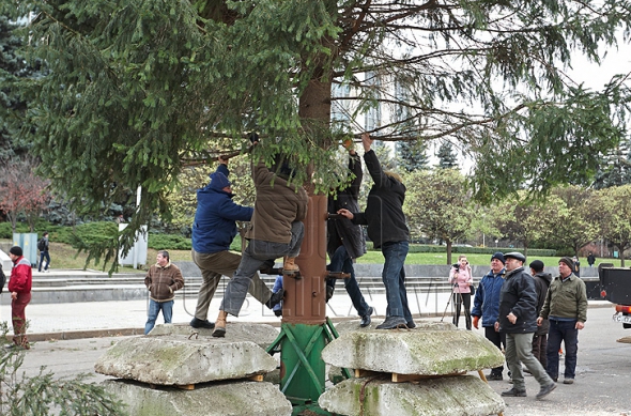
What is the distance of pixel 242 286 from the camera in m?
6.94

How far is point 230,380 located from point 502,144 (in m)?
3.88

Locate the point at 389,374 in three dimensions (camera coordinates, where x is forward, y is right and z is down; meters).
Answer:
(6.53, 0.67, 1.50)

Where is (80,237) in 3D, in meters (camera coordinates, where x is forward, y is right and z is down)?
(7.02, -2.27, 0.29)

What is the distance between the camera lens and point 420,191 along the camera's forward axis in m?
43.7

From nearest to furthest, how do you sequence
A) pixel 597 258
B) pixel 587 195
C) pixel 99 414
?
pixel 99 414, pixel 587 195, pixel 597 258

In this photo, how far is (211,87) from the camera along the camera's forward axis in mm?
6444

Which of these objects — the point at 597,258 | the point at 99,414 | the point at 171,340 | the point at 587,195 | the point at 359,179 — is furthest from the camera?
the point at 597,258

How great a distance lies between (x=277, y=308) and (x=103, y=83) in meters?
3.02

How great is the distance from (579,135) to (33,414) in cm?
545

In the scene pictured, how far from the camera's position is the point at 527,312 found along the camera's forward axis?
9247 millimetres

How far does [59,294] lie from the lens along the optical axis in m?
24.0

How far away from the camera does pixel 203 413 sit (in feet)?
19.4

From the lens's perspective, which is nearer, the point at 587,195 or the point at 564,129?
the point at 564,129

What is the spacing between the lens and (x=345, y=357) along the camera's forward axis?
21.4ft

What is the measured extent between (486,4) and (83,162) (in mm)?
4335

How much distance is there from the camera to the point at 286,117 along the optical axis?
241 inches

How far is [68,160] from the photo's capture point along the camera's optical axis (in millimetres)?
6848

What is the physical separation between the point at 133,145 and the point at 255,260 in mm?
1556

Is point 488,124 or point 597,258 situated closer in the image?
point 488,124

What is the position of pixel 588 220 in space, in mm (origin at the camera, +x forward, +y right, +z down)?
(55741, 20855, 982)

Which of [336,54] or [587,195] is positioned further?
[587,195]

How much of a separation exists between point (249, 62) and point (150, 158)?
4.27 feet
